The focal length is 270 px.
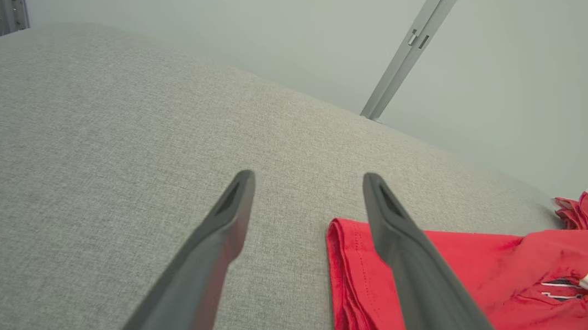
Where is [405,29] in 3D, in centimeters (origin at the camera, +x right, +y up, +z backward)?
(27.2, 33.1, -64.5)

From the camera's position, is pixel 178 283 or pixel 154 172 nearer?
pixel 178 283

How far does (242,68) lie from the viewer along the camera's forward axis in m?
0.720

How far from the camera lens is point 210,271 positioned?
6.7 centimetres

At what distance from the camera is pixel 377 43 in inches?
26.28

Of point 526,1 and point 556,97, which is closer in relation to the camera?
point 526,1

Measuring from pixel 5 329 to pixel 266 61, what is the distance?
0.685 meters

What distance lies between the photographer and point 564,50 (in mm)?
651

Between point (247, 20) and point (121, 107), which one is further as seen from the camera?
point (247, 20)

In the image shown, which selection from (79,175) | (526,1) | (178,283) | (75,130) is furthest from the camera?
(526,1)

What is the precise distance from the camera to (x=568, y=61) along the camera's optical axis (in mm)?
665

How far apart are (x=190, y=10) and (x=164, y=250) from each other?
2.133 feet

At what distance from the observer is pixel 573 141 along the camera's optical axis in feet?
2.630

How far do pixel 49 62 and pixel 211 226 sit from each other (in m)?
0.337

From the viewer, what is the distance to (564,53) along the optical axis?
25.73 inches

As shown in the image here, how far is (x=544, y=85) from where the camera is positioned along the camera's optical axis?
0.708m

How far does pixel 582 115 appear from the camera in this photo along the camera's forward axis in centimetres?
75.0

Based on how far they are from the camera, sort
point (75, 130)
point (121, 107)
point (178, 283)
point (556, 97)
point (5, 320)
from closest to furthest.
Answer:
1. point (178, 283)
2. point (5, 320)
3. point (75, 130)
4. point (121, 107)
5. point (556, 97)

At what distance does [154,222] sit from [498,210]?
440 mm

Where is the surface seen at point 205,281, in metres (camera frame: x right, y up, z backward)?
(-0.021, -0.028, -0.065)

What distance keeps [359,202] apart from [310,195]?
0.180ft

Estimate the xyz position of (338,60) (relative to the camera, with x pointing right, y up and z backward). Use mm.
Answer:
(117, 273, -696)

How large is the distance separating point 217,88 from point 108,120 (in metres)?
0.138
